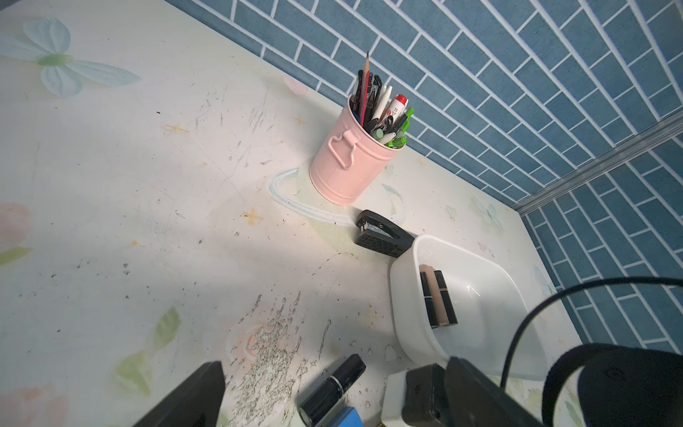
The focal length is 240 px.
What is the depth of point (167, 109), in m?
0.296
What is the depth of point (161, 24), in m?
0.363
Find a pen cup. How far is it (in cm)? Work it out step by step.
Location: (349, 161)
Endpoints: (326, 139), (372, 180)
Span in pixels = √((372 − 326)² + (180 − 139)²) = 62 px
Real span ≈ 8.3 cm
Distance = focal length × real span / span in pixels = 240 × 8.3 / 62 = 32.1 cm
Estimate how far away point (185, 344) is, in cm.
19.9
